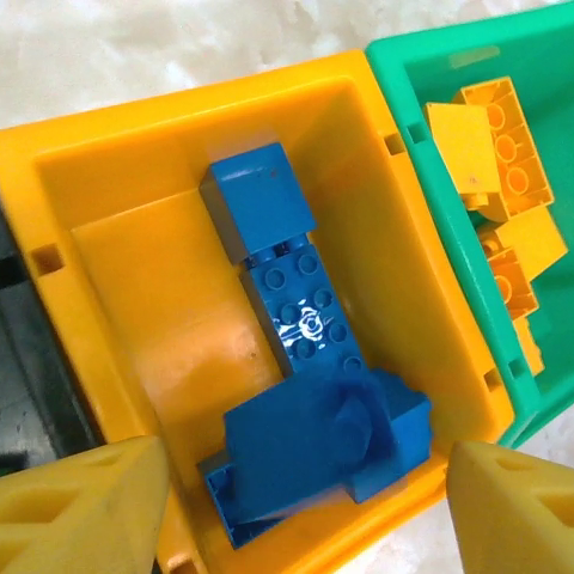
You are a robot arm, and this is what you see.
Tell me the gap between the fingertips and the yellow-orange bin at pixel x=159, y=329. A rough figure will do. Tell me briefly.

approx 122mm

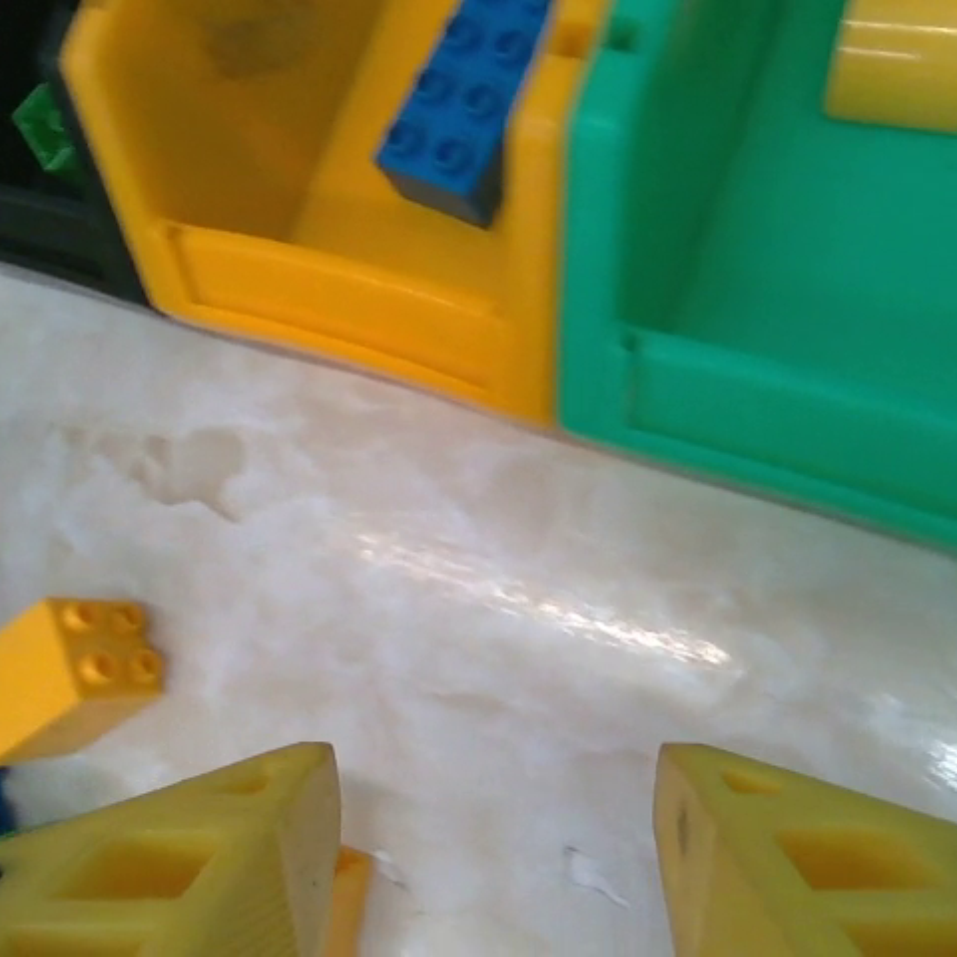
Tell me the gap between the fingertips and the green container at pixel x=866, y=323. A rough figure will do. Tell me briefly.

approx 141mm

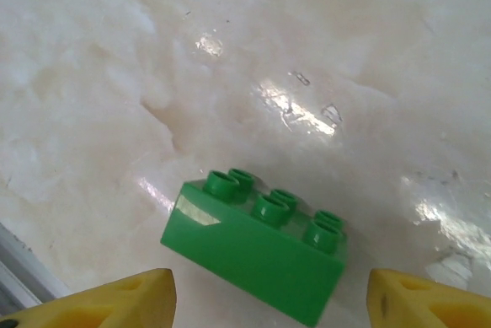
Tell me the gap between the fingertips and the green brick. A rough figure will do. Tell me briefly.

approx 18mm

